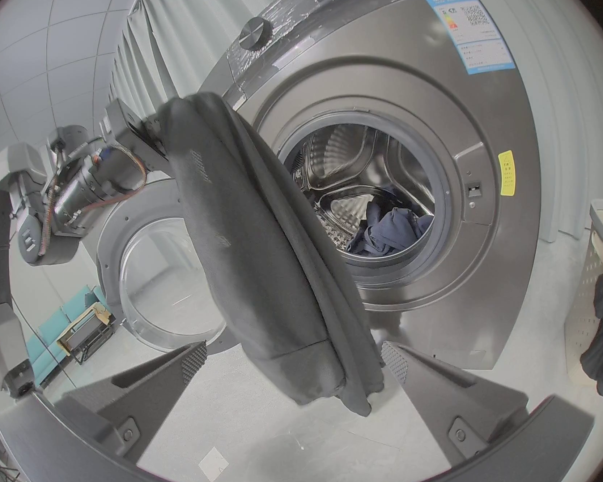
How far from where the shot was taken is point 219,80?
0.911ft

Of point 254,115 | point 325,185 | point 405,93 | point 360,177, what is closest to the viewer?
point 405,93

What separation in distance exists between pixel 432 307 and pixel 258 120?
473mm

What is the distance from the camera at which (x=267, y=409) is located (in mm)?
452

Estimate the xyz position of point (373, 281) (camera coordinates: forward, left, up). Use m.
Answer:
(0.358, -0.143, -0.079)

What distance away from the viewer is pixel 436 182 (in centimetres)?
21.3

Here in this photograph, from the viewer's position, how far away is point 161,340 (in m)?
0.351

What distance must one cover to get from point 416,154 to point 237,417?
2.650ft

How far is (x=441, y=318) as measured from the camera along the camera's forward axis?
304mm

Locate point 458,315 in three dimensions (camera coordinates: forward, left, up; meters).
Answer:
(0.279, -0.298, -0.137)

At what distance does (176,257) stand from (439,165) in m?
0.481

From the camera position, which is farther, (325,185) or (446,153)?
(325,185)

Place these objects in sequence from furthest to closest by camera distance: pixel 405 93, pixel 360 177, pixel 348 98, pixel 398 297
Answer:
pixel 360 177
pixel 398 297
pixel 348 98
pixel 405 93

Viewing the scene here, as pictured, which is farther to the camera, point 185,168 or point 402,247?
point 402,247

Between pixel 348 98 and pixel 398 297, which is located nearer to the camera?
pixel 348 98

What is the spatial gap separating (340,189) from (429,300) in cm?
43.4

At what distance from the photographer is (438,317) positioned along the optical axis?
12.05 inches

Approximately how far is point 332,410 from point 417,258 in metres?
0.458

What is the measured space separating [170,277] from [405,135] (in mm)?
495

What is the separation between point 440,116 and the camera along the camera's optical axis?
172 millimetres

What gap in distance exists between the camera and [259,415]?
0.437 meters

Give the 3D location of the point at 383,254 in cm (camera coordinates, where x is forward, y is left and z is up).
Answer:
(45.6, -20.9, -3.3)

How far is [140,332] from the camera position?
0.344 metres
